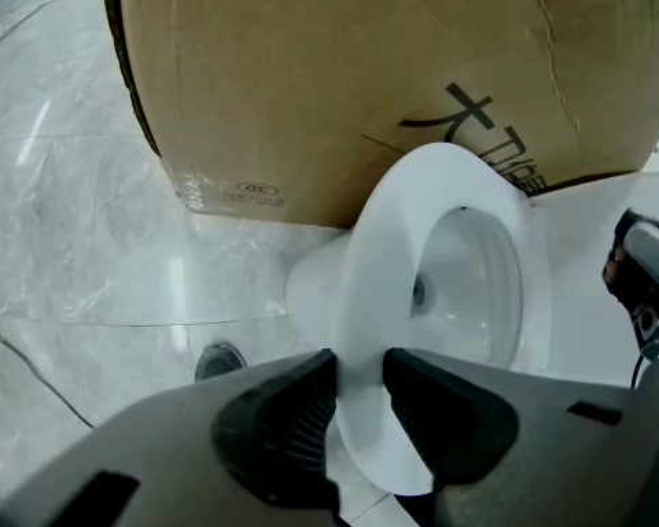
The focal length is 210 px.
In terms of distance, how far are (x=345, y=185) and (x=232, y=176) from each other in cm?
15.9

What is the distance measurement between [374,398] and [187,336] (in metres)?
0.438

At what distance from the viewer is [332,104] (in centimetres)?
14.2

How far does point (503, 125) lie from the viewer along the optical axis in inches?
5.29

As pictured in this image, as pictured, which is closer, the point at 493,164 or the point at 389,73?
the point at 389,73

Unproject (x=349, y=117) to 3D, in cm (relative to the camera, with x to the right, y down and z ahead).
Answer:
(1.4, -12.7, 15.5)

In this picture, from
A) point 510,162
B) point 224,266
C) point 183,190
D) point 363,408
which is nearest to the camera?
point 363,408

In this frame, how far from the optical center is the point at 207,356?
0.368 m

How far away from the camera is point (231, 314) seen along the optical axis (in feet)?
1.430

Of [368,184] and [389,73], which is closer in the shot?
[389,73]

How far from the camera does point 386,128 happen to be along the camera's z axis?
6.54 inches

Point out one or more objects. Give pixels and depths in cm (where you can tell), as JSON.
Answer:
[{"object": "big cardboard box", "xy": [375, 39]}, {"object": "bowl", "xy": [474, 286]}, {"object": "floor drain", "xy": [218, 361], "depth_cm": 36.7}]

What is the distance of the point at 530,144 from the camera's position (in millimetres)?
150

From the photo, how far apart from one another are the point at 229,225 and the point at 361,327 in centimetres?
43.5

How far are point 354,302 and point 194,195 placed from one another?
354 mm

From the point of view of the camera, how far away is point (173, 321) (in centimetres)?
38.0

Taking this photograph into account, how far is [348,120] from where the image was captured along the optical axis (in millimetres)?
159

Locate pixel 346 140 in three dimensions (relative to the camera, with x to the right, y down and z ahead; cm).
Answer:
(1.4, -12.4, 18.8)
